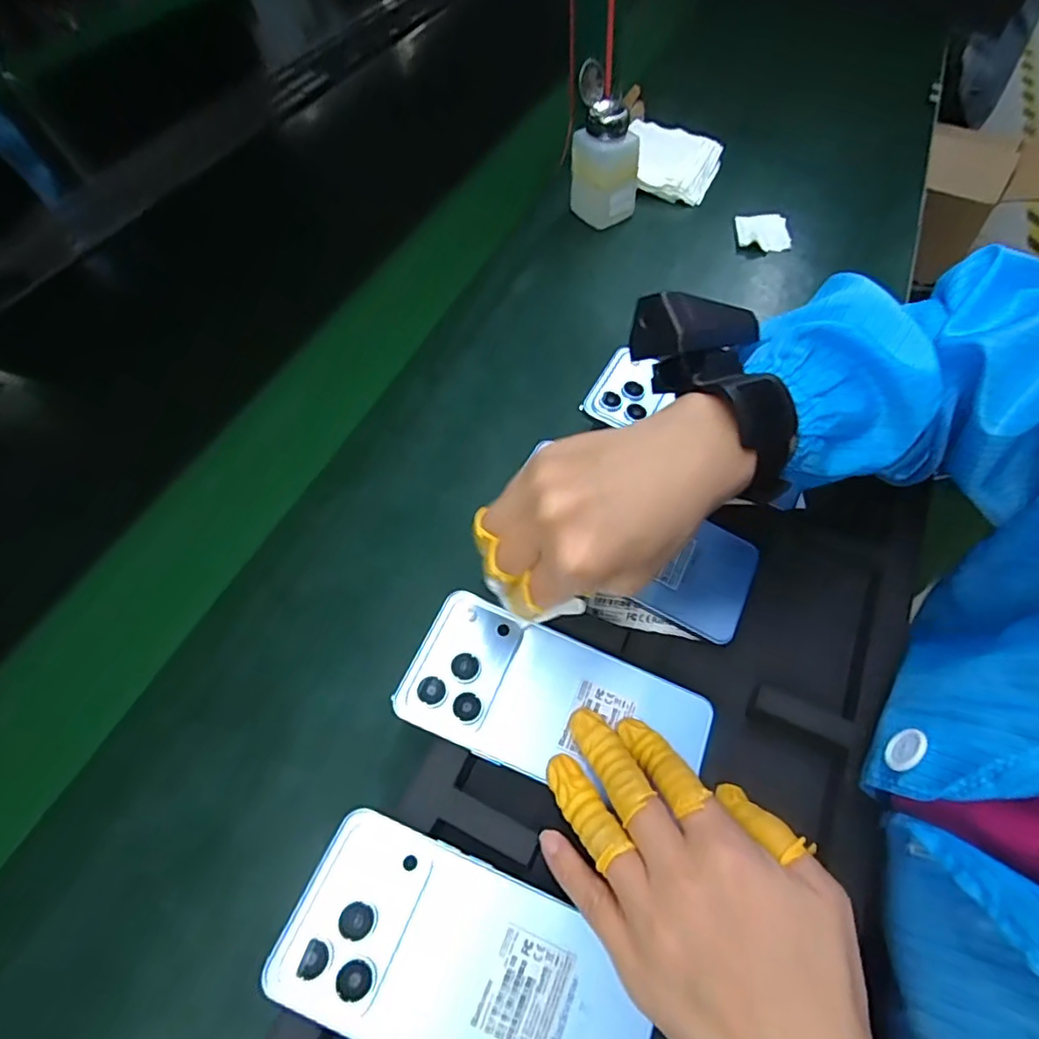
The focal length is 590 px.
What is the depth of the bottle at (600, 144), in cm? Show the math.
Edges: (599, 63), (596, 230)
True size ~ 16.4 cm
Size in the image = sqrt((599 - 596)**2 + (230 - 63)**2) = 167 px
Distance from the camera = focal length * true size / size in the image = 590 * 16.4 / 167 = 57.9 cm
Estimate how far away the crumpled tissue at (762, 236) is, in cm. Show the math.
Edges: (735, 234), (790, 234)
True size ~ 5.6 cm
Size in the image = 790 - 735 = 55 px
Distance from the camera = focal length * true size / size in the image = 590 * 5.6 / 55 = 60.1 cm
